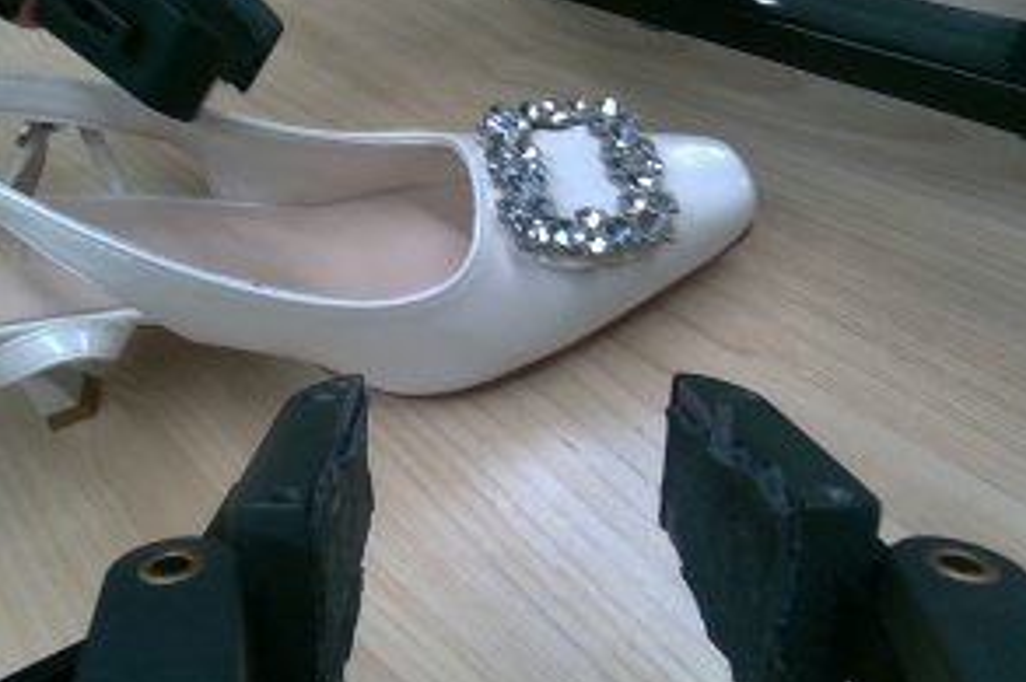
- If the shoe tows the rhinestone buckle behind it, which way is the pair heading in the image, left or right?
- left
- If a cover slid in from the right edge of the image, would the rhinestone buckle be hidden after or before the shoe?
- before
